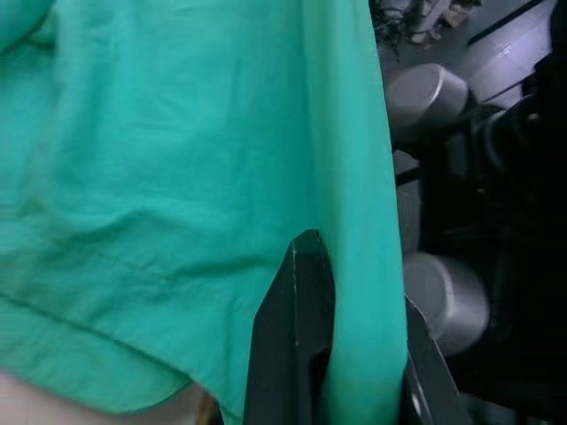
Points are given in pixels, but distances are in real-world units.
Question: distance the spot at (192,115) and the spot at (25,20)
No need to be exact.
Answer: about 94 millimetres

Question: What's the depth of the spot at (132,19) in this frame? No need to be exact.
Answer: about 159 millimetres

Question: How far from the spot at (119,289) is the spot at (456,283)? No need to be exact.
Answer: about 283 millimetres

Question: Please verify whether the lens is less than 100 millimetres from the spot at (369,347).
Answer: yes

